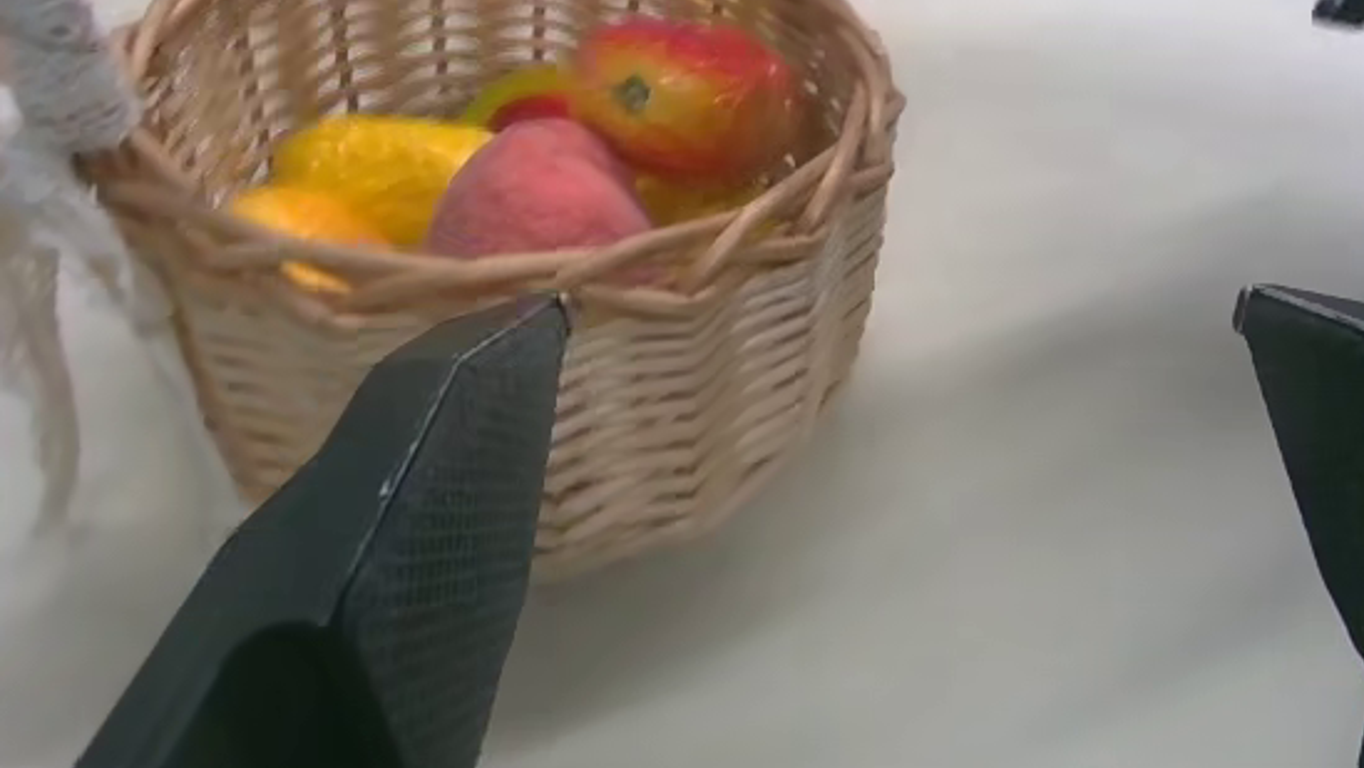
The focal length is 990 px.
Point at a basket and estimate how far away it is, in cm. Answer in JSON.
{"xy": [704, 366], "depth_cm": 20.5}
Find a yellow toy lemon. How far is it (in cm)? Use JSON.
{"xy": [388, 167], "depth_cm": 29.5}
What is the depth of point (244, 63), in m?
0.285
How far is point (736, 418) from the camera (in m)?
0.222
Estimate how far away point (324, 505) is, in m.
0.062
